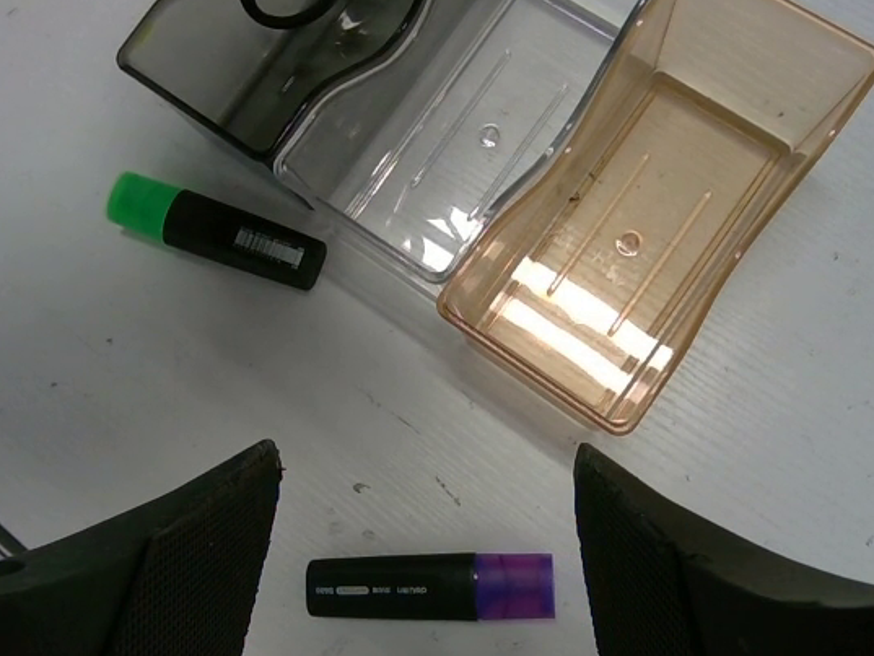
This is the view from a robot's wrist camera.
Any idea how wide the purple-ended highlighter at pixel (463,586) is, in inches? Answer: 1.0 inches
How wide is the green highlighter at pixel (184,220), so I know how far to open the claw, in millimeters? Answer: 26 millimeters or so.
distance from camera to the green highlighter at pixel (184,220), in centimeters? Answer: Depth: 29.0 centimeters.
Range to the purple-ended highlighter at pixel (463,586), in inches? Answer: That's 10.2 inches.
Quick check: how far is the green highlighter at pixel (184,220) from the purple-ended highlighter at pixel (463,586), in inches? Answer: Around 8.0 inches.
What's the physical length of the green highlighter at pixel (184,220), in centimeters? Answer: Around 10.6 centimeters long.
